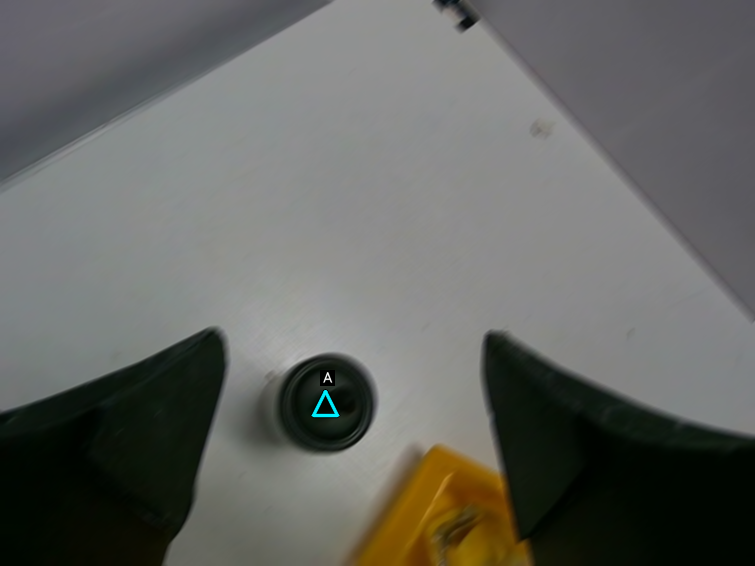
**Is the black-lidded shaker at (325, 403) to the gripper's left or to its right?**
Left.

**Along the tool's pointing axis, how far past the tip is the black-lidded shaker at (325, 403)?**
1.7 inches.

